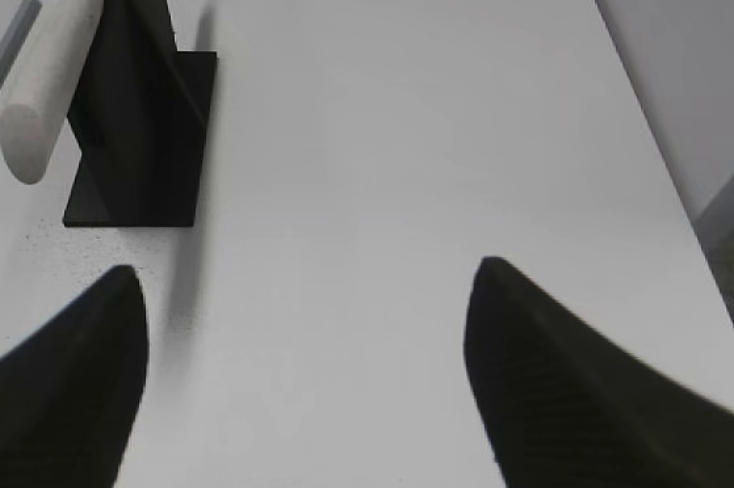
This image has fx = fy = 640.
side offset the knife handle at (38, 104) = 10.1 centimeters left.
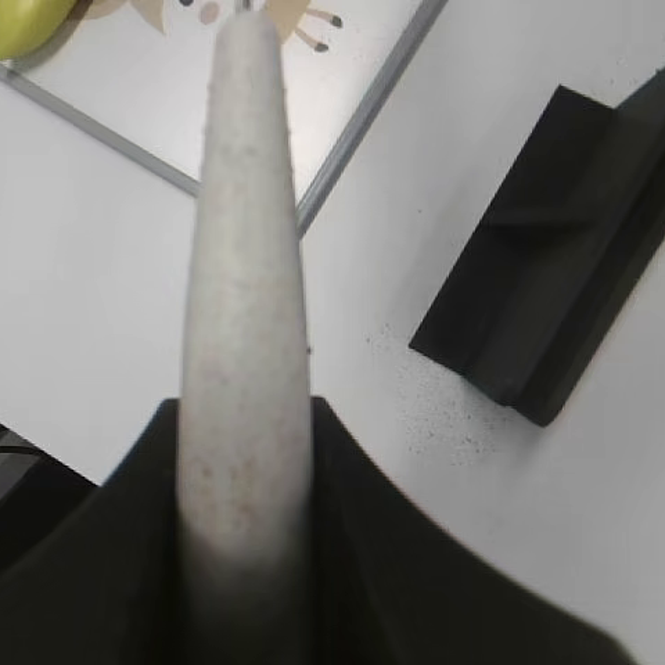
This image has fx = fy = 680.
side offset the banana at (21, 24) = 12.0 centimeters left.
